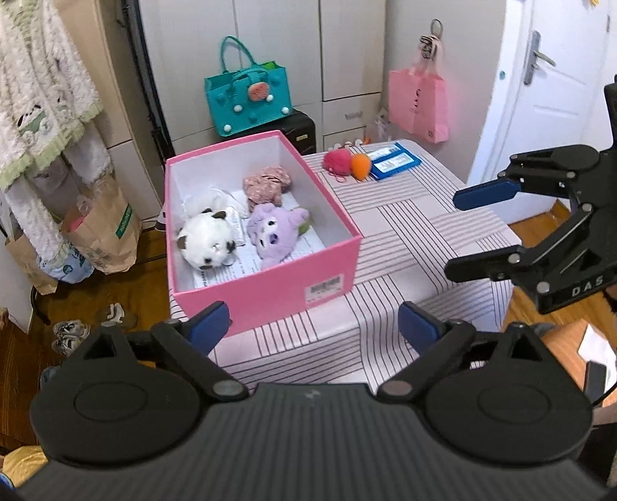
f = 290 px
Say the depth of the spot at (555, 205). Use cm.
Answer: 139.9
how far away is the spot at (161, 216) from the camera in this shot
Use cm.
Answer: 60.6
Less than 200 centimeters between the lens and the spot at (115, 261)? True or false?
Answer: true
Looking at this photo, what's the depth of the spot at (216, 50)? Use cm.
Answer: 88.6
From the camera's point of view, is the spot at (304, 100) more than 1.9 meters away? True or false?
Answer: false
